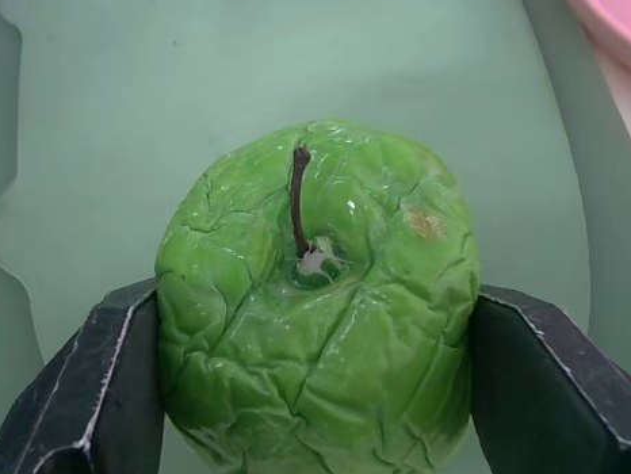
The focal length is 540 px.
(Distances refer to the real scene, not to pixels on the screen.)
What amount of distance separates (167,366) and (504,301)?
0.174 ft

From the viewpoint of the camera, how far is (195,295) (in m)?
0.081

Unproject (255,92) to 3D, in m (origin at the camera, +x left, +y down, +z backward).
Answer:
(0.020, -0.047, -0.174)

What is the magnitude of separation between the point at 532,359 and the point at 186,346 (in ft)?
0.161

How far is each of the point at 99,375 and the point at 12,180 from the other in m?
0.131

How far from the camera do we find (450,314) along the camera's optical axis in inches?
3.24

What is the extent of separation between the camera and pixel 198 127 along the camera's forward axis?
170 mm

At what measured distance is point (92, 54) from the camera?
18.1 centimetres

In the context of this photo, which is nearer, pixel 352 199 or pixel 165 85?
pixel 352 199

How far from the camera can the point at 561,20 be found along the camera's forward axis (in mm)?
180

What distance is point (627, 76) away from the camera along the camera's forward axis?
168 millimetres

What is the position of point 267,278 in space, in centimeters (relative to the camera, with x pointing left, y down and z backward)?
(0.7, 0.6, -8.2)

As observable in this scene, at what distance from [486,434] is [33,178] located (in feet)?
0.498

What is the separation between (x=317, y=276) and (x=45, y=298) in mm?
109

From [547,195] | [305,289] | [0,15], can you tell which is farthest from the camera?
[0,15]

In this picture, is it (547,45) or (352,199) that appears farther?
(547,45)

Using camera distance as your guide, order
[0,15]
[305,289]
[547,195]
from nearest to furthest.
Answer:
[305,289]
[547,195]
[0,15]

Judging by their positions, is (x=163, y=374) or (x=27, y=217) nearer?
(x=163, y=374)

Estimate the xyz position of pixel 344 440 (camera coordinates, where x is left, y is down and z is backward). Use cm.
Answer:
(-0.4, 2.9, -7.6)

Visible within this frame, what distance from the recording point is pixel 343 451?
77 mm

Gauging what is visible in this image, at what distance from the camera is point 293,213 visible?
85 mm

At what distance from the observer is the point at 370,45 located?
0.587ft

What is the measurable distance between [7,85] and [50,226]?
0.060 metres
